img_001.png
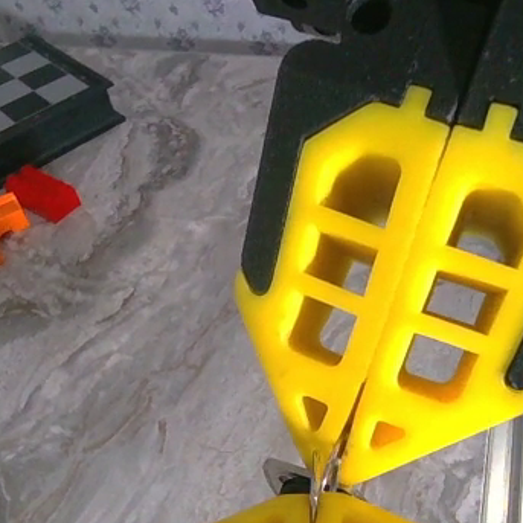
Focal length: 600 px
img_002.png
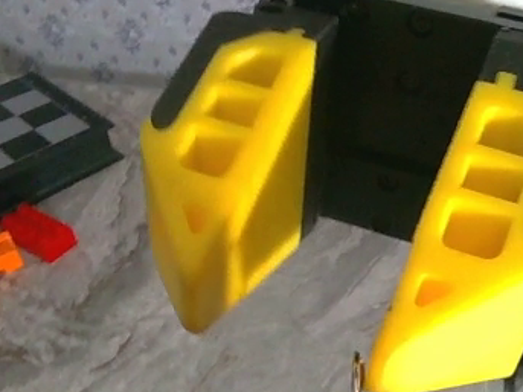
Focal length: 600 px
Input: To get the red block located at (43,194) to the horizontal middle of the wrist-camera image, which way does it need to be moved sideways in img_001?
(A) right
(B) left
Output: (A) right
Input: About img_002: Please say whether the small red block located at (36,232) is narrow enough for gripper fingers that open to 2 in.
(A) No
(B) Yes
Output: (B) Yes
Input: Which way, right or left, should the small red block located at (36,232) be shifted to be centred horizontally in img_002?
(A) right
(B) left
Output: (A) right
